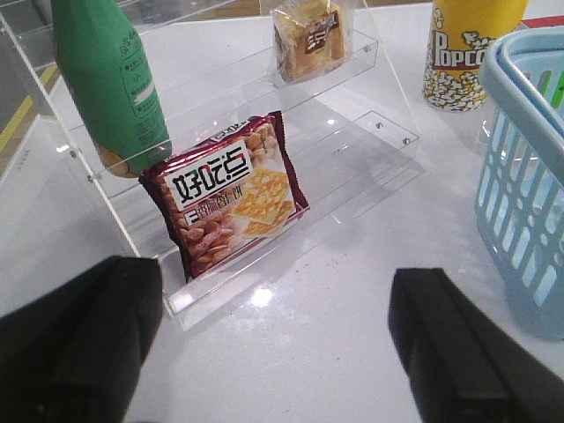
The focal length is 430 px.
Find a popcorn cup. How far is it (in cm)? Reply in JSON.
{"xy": [464, 25], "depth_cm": 51.6}
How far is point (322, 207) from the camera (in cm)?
49.6
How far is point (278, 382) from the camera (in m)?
0.361
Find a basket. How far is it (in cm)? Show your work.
Pixel: (520, 198)
Edge pixels: (519, 31), (519, 322)
Span in the image = 322 - 31 = 291 px
Actual span: about 25.3 cm
Distance = focal length * actual span / span in the image = 430 * 25.3 / 291 = 37.4 cm
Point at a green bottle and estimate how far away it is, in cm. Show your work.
Pixel: (100, 57)
Edge pixels: (72, 97), (147, 63)
Span in the image = sqrt((147 - 72)^2 + (97 - 63)^2) = 82 px
Actual span: about 6.5 cm
Distance = focal length * actual span / span in the image = 430 * 6.5 / 82 = 34.1 cm
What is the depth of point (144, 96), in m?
0.355
